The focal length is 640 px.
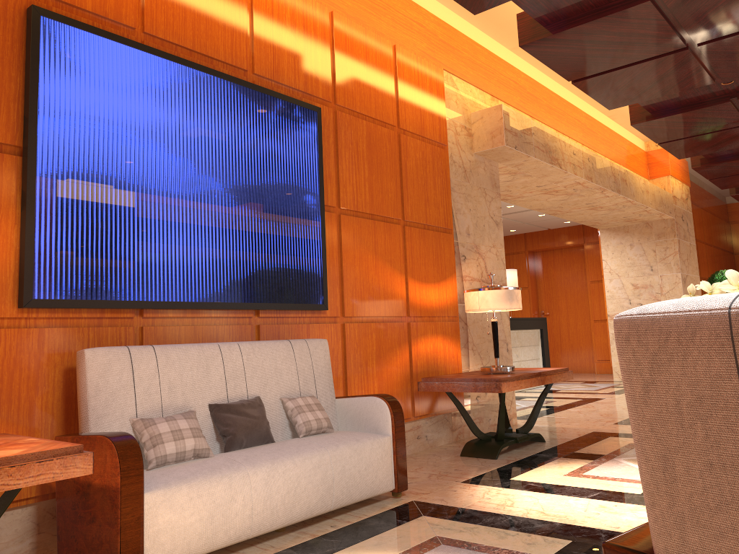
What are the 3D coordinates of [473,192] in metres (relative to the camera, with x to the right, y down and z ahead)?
(1.03, -0.59, 6.37)

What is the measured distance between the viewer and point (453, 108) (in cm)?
627

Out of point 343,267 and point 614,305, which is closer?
point 343,267

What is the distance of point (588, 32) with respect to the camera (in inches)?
202

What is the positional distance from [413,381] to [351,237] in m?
1.31

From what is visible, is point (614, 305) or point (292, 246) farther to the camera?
point (614, 305)

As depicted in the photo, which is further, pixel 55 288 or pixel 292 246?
pixel 292 246

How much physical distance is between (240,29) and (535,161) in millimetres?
3832

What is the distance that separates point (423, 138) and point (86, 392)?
3.76 m

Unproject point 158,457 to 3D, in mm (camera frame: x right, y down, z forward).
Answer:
(-930, 909, 2818)

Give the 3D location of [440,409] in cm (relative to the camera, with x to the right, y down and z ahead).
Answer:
(60, 133, 540)

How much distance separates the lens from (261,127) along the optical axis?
4132mm

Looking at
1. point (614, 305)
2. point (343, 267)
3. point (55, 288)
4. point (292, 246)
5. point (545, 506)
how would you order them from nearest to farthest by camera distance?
point (55, 288) → point (545, 506) → point (292, 246) → point (343, 267) → point (614, 305)

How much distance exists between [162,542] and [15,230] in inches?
60.7

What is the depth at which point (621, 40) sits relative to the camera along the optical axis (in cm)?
531

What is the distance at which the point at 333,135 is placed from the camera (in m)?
4.79

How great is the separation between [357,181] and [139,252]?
6.53 feet

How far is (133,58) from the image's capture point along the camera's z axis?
3.46 meters

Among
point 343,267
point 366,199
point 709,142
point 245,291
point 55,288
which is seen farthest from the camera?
point 709,142

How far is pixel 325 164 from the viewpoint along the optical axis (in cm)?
464

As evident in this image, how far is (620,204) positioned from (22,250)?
850 cm

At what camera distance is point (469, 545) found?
2.82 meters

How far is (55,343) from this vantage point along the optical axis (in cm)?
302
